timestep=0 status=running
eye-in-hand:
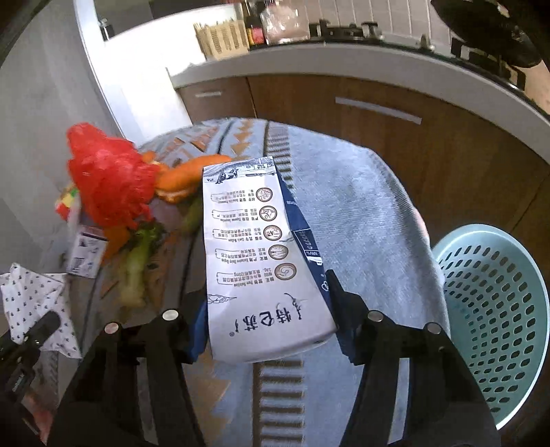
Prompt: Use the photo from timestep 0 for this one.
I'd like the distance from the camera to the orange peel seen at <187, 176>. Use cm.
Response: 19.6

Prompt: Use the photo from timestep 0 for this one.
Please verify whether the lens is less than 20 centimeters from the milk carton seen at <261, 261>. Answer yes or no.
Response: yes

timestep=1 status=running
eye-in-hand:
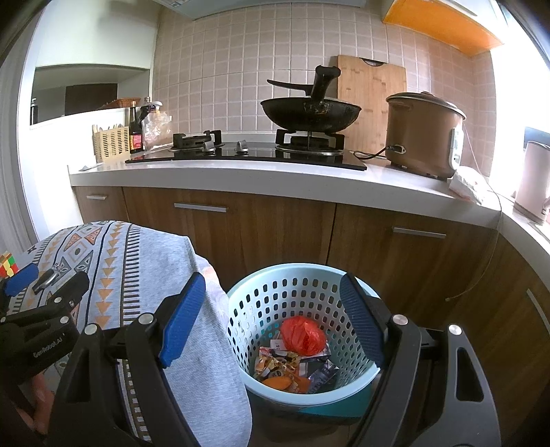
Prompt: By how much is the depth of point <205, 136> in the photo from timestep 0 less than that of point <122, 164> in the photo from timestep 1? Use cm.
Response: 25.7

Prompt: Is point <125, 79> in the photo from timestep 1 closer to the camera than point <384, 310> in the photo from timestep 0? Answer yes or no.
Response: no

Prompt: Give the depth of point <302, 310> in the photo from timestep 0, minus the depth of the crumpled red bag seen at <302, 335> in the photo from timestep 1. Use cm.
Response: -27.1

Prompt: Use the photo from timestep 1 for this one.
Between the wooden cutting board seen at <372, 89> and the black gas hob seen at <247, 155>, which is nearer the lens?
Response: black gas hob

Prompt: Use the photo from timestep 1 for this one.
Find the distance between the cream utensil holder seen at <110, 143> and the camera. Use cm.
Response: 67.7

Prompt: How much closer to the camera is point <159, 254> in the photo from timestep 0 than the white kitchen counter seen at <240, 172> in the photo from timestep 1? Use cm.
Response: 22.8

